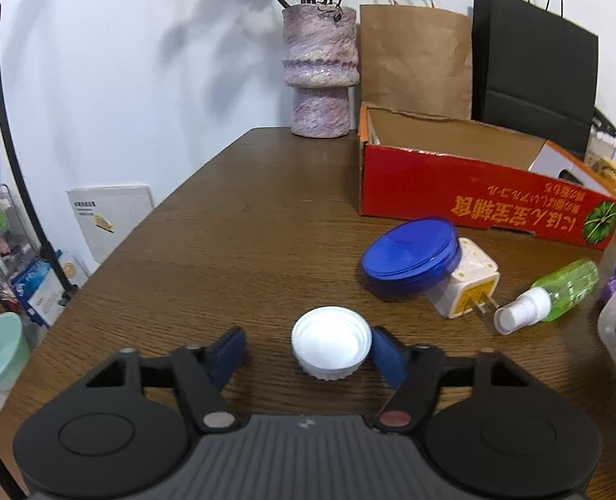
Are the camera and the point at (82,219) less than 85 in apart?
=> Yes
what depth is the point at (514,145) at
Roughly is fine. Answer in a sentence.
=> From where the picture was taken, the point at (514,145) is about 15 in away.
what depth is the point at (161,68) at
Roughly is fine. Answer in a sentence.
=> From where the picture was taken, the point at (161,68) is about 22 in away.
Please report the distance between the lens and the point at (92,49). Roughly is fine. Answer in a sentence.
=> In this image, the depth of the point at (92,49) is roughly 20 in.
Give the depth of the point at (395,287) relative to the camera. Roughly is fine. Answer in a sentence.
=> From the lens, the point at (395,287) is about 7 in away.
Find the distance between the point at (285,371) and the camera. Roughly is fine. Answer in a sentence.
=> In this image, the depth of the point at (285,371) is roughly 6 in.
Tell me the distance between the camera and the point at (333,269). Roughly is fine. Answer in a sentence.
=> The camera sees the point at (333,269) at a depth of 9 in.
